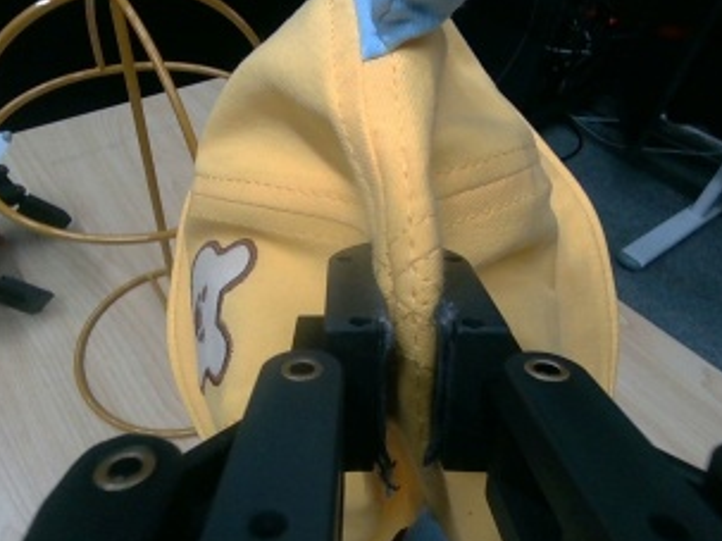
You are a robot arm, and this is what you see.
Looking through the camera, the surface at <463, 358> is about 8 cm away.
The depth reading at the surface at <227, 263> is 14 cm.
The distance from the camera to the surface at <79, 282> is 43 cm.
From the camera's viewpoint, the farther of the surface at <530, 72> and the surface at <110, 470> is the surface at <530, 72>.
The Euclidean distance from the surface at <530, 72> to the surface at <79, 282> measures 140 cm.
